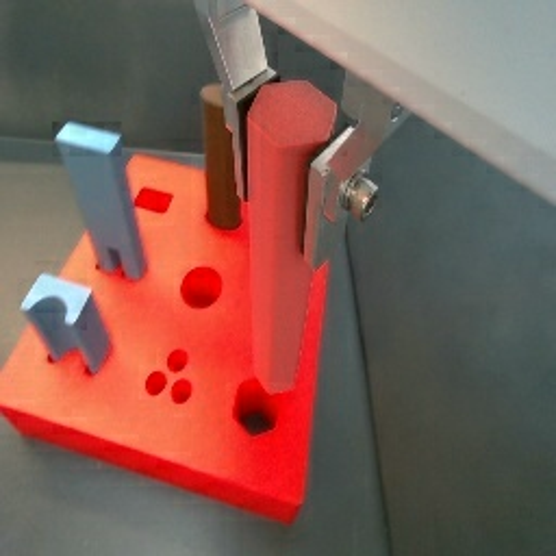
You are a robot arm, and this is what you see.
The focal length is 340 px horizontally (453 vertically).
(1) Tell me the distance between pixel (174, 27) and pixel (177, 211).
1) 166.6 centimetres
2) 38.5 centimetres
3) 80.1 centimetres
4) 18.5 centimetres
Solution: 4
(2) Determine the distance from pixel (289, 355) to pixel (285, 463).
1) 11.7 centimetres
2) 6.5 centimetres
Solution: 2
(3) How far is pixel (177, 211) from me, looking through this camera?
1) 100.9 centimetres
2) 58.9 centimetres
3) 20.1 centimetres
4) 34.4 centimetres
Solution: 4
